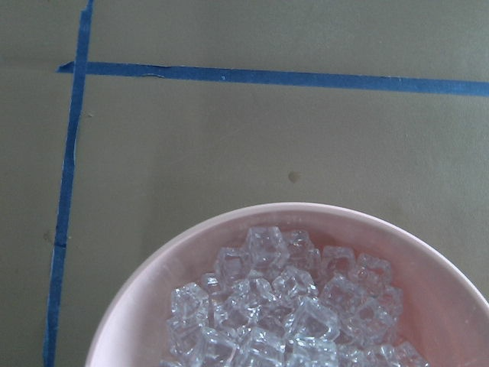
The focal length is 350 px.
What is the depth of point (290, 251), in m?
0.216
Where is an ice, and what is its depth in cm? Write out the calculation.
Location: (189, 298)
Opposite edges: (171, 301), (208, 301)
Span in pixels = 208 - 171 = 37 px
Actual span ≈ 2.3 cm
Distance from the camera = focal length * actual span / span in pixels = 350 * 2.3 / 37 = 21.8 cm
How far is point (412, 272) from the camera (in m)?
0.186
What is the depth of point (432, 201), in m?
0.251
